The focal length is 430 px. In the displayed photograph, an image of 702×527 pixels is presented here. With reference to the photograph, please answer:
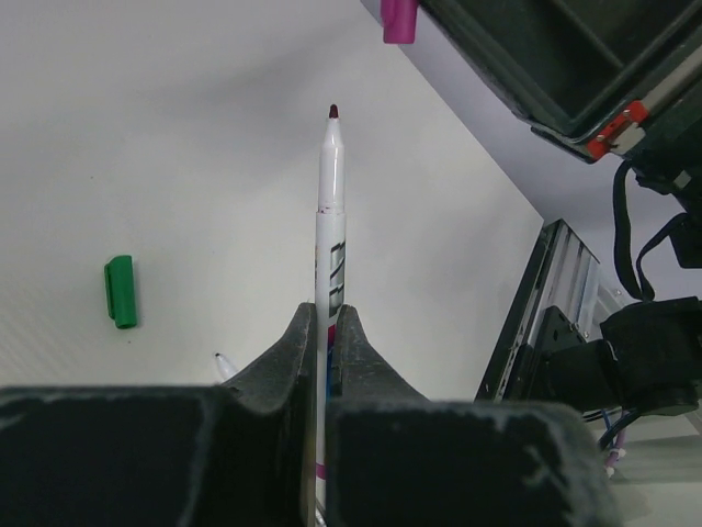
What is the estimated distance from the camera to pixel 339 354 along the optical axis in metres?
0.101

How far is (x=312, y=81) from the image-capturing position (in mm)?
436

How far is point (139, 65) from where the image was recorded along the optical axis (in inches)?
12.64

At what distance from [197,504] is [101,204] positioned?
0.275 metres

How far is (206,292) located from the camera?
10.86 inches

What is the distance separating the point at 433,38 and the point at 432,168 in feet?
0.708

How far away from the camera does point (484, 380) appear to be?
396 mm

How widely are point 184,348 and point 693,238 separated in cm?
28.2

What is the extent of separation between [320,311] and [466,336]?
0.302 m

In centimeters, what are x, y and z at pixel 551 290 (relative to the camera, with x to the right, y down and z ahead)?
(25.2, 3.0, 53.6)

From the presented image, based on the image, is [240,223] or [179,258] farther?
[240,223]

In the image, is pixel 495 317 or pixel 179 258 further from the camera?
pixel 495 317

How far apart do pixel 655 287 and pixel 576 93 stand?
635 millimetres

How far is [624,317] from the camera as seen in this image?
369 millimetres

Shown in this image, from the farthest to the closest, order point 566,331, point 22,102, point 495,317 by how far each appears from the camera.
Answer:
1. point 566,331
2. point 495,317
3. point 22,102

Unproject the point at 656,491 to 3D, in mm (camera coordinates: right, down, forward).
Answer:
(614, 450, 852)

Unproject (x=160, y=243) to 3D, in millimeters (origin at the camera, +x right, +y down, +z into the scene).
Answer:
(-120, -15, 272)

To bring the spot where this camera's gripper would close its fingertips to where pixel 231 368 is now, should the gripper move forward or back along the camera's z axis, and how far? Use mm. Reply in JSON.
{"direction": "forward", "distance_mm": 123}

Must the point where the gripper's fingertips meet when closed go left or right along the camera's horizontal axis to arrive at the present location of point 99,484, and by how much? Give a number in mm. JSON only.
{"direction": "left", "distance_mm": 19}

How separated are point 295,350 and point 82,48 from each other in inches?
12.38

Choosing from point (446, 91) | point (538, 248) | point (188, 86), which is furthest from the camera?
point (446, 91)

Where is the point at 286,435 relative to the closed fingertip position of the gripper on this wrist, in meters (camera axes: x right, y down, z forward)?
(-0.008, 0.000, -0.102)

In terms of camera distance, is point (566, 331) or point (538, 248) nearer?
point (566, 331)

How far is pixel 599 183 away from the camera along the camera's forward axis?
1.933ft

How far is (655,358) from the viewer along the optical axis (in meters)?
0.338

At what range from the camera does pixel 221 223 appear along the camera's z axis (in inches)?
11.95

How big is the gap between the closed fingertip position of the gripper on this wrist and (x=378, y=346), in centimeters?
19.6
